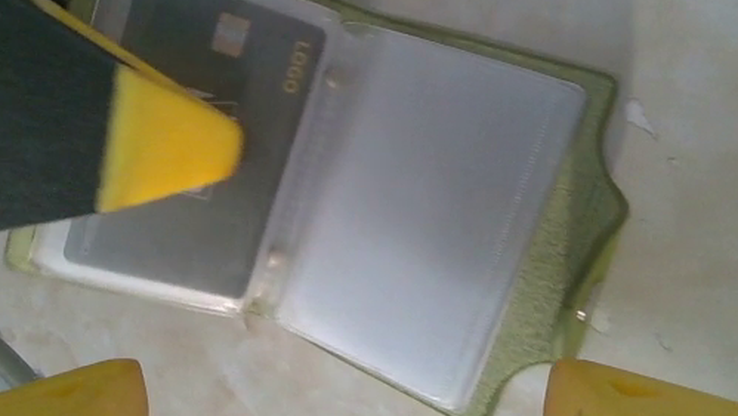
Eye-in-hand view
Question: Along the tool's pointing axis, how far past the tip is the dark grey credit card near [249, 56]? (in inches)
Answer: 3.9 in

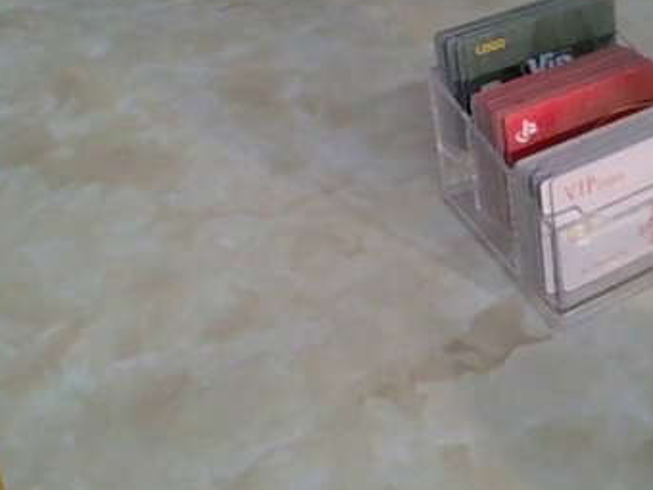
Question: Along the tool's pointing axis, how far past the tip is the card holder near [577, 258]? (in inches)
Answer: 8.1 in

